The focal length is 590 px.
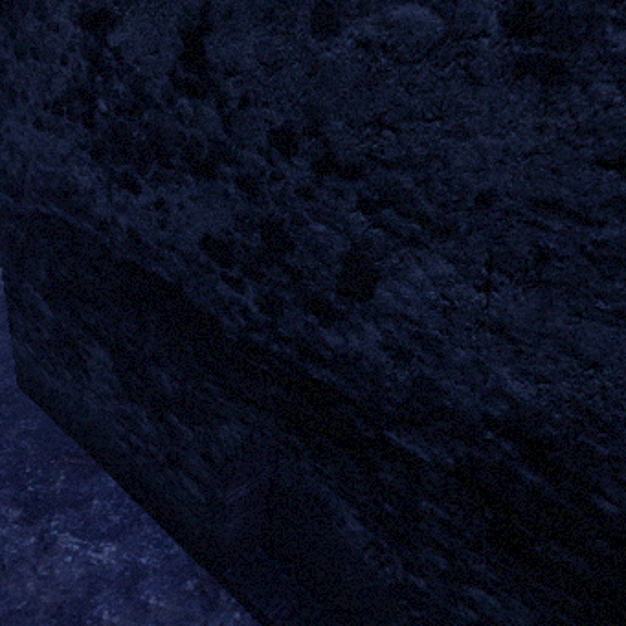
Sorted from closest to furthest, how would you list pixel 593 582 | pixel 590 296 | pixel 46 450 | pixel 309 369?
pixel 590 296 → pixel 593 582 → pixel 309 369 → pixel 46 450

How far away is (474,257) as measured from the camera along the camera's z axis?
2.28 m

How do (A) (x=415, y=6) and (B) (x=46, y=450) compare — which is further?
(B) (x=46, y=450)

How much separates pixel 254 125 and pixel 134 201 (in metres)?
1.26

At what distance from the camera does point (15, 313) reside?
5.91 m

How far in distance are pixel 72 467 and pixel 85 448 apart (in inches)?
8.8

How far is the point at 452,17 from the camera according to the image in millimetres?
2065

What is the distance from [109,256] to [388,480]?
2550mm

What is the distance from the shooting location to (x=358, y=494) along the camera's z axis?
315 centimetres

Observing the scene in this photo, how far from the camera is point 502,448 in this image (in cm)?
246

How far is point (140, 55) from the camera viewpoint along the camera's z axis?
3.30 metres

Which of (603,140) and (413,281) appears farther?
(413,281)

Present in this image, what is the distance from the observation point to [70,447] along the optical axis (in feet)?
18.9

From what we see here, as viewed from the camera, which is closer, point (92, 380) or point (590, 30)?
point (590, 30)

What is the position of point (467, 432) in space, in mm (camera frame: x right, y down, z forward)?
(664, 519, 2553)

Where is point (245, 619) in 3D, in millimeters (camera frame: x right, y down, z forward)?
(-514, 2307, 4367)

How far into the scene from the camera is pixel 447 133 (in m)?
2.21

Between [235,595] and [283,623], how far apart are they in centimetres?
46

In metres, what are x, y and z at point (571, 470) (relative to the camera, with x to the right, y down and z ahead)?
(0.99, 0.61, 2.28)

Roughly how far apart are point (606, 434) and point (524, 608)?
3.34ft

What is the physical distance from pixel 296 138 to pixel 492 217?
1004 mm

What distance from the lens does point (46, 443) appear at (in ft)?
18.9

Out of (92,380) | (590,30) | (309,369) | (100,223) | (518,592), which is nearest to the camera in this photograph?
(590,30)
